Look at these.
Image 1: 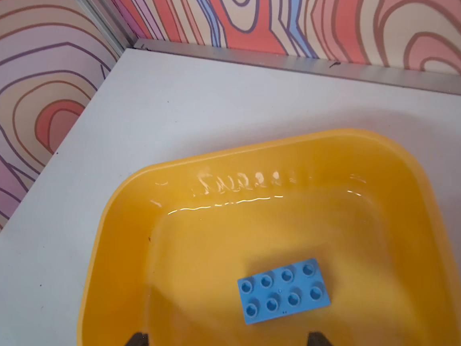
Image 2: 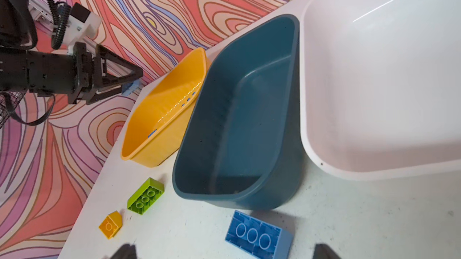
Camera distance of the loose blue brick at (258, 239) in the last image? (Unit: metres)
I'd estimate 0.238m.
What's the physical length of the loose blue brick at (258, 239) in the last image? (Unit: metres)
It's about 0.068m long.
